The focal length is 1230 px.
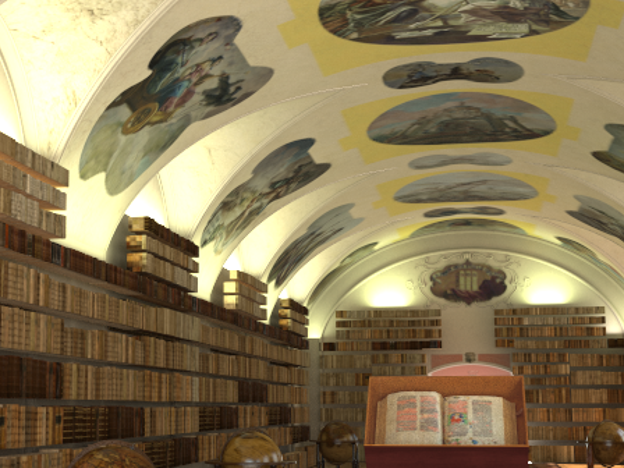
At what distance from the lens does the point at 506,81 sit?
2225 cm

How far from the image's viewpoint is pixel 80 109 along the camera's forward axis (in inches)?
633

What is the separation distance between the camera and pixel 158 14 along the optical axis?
1533 centimetres

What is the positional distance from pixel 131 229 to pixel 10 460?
266 inches

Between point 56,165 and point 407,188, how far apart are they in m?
17.9

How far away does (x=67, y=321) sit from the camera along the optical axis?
57.8 ft

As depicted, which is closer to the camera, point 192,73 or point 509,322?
point 192,73

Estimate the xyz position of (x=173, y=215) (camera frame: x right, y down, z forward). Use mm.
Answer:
(-2716, -368, 24032)

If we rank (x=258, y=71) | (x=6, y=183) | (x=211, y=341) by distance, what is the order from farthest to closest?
1. (x=211, y=341)
2. (x=258, y=71)
3. (x=6, y=183)

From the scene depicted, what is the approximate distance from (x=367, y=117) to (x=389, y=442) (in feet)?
49.2

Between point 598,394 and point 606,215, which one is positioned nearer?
point 606,215

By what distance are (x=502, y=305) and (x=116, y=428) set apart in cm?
2439

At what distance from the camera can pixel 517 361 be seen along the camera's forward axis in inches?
1554

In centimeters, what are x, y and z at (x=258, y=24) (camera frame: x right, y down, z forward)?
(-76, -294, 1727)

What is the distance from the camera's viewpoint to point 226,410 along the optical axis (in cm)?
2594

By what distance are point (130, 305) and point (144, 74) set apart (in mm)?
3964

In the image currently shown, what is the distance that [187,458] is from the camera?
2231cm

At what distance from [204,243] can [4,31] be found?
33.8ft

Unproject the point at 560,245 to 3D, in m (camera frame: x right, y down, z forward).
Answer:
(7.98, 0.38, 40.53)

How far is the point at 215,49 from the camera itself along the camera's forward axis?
57.2ft

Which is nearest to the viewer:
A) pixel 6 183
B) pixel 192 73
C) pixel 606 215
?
pixel 6 183

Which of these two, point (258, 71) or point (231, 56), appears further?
point (258, 71)

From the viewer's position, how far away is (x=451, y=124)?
25789 millimetres
